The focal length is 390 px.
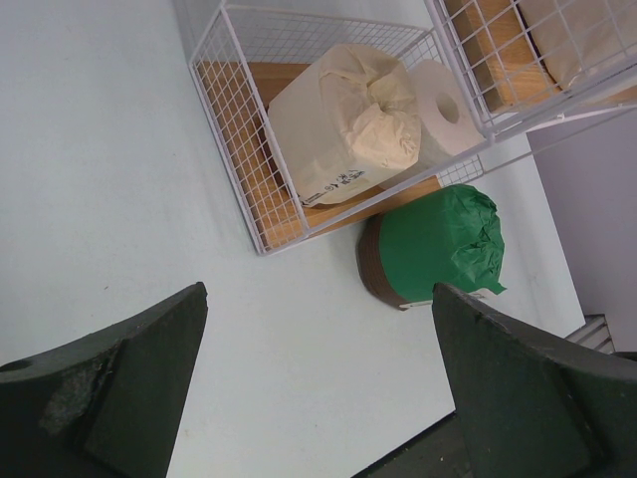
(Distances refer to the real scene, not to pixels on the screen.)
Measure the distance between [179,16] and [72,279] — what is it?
26.7 centimetres

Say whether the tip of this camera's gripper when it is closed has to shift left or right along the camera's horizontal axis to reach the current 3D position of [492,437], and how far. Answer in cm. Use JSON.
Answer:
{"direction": "right", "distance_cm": 4.5}

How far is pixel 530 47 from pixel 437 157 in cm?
20.4

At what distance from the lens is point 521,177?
0.711 metres

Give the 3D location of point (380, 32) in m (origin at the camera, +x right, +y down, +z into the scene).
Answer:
(0.082, -0.294, 0.541)

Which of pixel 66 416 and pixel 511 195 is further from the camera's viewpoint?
pixel 511 195

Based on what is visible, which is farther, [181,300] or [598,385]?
[181,300]

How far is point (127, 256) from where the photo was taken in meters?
0.297

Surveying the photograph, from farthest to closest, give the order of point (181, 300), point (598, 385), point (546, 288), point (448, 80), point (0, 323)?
point (546, 288) → point (448, 80) → point (0, 323) → point (181, 300) → point (598, 385)

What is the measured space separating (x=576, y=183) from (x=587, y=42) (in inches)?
27.54

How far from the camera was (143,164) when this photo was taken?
320 mm

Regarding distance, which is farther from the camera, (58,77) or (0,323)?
(58,77)

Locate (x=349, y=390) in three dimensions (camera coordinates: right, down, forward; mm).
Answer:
(28, 148, 388)

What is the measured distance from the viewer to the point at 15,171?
267 millimetres

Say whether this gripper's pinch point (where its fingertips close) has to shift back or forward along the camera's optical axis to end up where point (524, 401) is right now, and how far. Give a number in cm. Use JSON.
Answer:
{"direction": "back", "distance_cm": 6.8}

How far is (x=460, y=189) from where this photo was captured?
37.1cm

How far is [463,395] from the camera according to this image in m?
0.117

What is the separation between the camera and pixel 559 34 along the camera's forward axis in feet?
0.658

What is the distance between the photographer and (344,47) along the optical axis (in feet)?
1.019

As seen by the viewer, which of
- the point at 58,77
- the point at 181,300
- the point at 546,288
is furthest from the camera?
the point at 546,288

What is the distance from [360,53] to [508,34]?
0.148 meters

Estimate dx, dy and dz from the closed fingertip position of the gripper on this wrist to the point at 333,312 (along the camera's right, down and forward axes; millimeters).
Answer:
(14, 54, 249)

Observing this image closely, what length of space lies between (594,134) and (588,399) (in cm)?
87.5

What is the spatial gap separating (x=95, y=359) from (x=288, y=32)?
0.436 meters

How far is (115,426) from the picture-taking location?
84 millimetres

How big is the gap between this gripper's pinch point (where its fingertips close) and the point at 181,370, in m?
0.055

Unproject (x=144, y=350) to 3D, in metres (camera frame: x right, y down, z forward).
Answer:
(-0.045, 0.027, 0.098)
